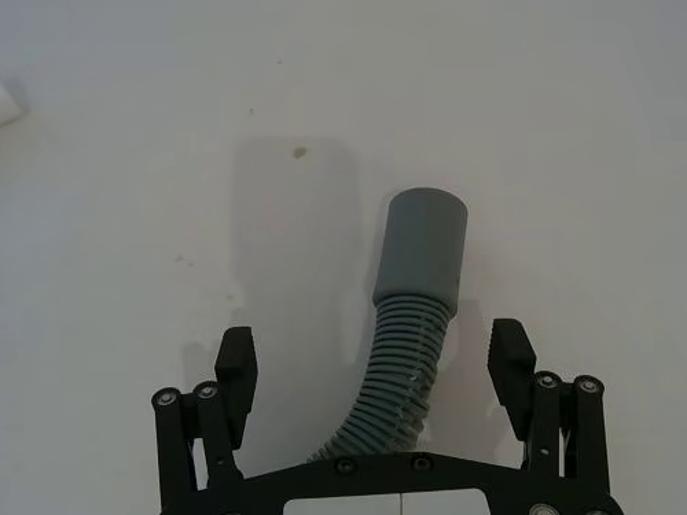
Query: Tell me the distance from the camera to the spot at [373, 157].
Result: 208 millimeters
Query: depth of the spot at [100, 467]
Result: 164 millimeters
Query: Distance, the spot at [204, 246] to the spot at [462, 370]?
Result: 99 millimeters
